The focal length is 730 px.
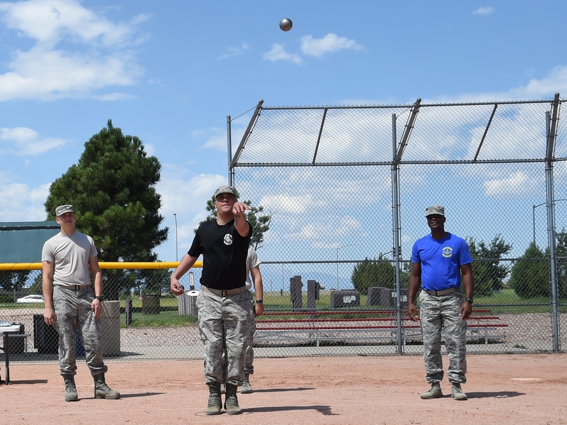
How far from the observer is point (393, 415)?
6.19 meters

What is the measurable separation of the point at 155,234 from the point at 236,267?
2720cm

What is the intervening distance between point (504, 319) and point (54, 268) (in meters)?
15.5

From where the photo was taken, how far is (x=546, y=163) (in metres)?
12.0

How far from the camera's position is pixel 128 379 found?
9.50 metres

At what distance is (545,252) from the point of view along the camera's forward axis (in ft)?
39.9

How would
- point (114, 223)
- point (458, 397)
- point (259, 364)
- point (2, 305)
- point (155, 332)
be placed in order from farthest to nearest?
point (114, 223) > point (155, 332) > point (2, 305) > point (259, 364) > point (458, 397)

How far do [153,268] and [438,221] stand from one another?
5.88m

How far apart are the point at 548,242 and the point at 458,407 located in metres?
6.09

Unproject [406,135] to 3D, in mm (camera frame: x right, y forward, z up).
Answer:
(1978, 11832, 1236)

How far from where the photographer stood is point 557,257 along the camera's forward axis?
11885mm

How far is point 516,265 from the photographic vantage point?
39.9ft

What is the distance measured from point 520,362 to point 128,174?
24183mm

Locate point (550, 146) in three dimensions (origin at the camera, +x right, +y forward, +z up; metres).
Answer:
(4.32, 11.91, 1.08)

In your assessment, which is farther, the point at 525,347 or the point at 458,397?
the point at 525,347

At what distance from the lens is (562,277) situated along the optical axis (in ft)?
41.0

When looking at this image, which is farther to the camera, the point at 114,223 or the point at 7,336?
the point at 114,223

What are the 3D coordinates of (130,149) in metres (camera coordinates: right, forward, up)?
(-7.06, 33.68, 2.88)

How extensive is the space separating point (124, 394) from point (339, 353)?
205 inches

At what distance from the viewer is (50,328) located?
1293cm

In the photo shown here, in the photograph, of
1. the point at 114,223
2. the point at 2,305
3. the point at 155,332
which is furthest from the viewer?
the point at 114,223

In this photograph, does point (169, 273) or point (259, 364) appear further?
point (169, 273)

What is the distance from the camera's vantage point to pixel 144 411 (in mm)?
6528
